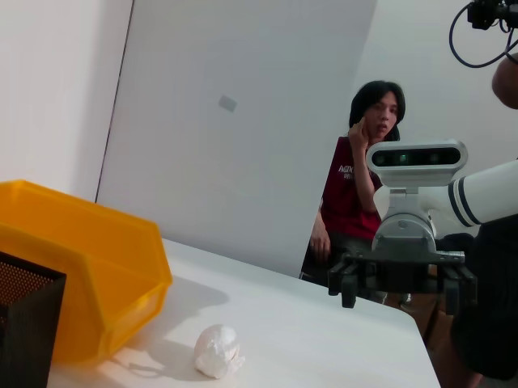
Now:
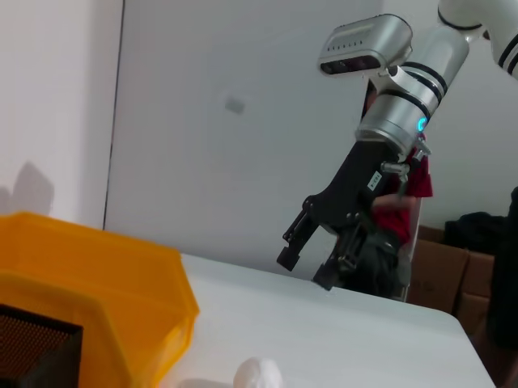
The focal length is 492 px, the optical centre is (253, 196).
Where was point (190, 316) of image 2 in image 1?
[163, 284]
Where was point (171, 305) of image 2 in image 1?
[148, 273]
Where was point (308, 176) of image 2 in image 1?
[289, 176]
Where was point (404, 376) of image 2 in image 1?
[353, 358]
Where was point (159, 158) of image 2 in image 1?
[152, 147]
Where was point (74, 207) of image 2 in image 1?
[69, 185]
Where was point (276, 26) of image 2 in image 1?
[270, 34]
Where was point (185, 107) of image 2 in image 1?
[180, 102]
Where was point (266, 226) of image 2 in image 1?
[246, 219]
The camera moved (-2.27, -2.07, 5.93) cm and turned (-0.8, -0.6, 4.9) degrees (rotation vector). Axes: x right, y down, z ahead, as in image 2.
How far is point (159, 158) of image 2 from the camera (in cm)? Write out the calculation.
Same point in image 1: (152, 147)
Lens distortion: small
Corrected for the turn = (152, 147) rotated by (0.8, 0.6, -4.9) degrees = (153, 149)
Parallax in y = 149 - 158 = -9 px, too small to triangulate
Estimated depth ≈ 83.7 cm
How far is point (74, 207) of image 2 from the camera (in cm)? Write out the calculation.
Same point in image 1: (69, 185)
Lens distortion: small
Corrected for the turn = (69, 185) rotated by (0.8, 0.6, -4.9) degrees = (74, 194)
Parallax in y = 194 - 207 = -13 px
Pixels from centre = 194 - 196 = -2 px
Depth = (focal length * move down - pixels from centre * move ahead) / parallax = (492 * (-2.07) - (-2) * 5.93) / (-13) = (-1018.44 - (-11.86)) / (-13) = -1006.58 / (-13) = 77.4 cm
